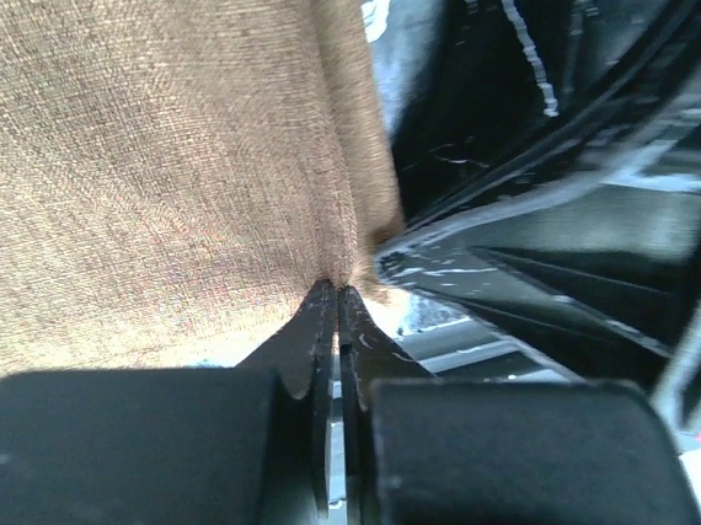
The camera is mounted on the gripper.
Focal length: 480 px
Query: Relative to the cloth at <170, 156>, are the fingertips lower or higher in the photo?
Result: lower
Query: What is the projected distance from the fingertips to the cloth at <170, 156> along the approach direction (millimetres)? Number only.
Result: 13
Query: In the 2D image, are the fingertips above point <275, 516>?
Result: yes
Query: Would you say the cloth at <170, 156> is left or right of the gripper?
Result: left
